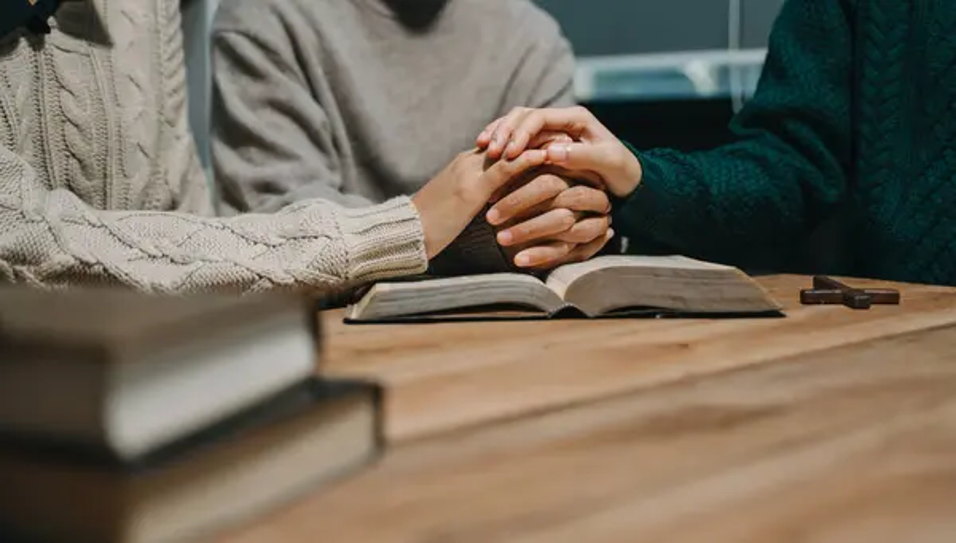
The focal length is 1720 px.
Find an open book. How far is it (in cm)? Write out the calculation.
Pixel: (575, 292)
Endpoints: (349, 308), (757, 285)
Size in the image = sqrt((757 - 349)**2 + (308 - 285)**2) = 409 px
Actual size ~ 29.0 cm
Depth = focal length * actual size / size in the image = 1720 * 29.0 / 409 = 122.0 cm
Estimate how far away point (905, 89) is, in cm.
157.0
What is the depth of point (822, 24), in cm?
160.9
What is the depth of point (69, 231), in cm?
120.8
